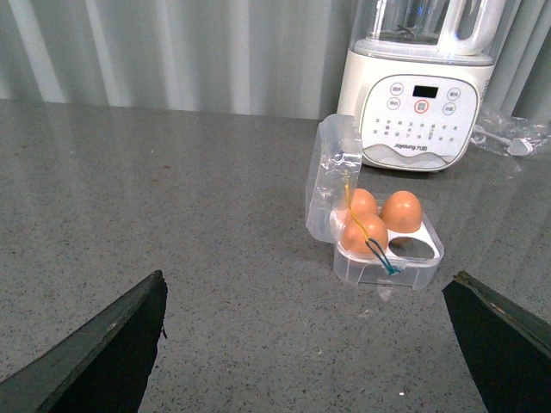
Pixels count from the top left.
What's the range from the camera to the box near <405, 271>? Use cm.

Depth: 31.2 cm.

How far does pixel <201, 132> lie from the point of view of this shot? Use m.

Roughly 0.667 m.

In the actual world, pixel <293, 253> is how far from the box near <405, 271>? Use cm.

The distance is about 11.2 cm.

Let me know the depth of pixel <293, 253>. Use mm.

It's roughly 362 mm from the lens.

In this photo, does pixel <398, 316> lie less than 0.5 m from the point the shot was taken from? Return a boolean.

true

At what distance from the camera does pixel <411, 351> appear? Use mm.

It's roughly 267 mm from the lens.

